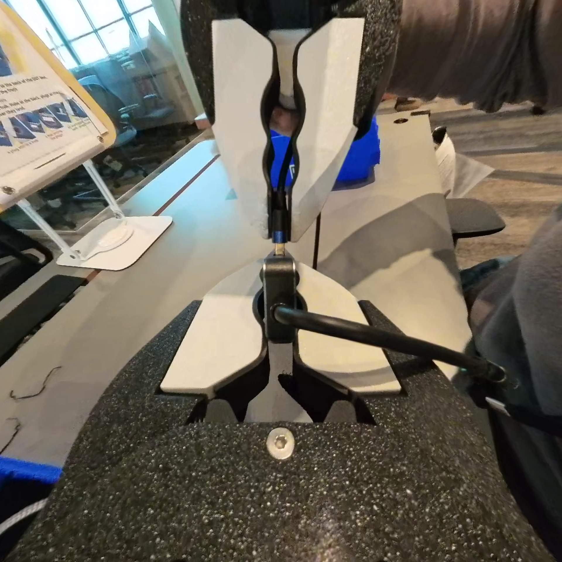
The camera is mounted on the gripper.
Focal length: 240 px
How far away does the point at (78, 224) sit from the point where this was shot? 2376 mm
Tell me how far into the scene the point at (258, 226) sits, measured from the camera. 115 mm
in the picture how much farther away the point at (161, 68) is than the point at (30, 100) 2882 mm
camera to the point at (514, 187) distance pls 1399 mm
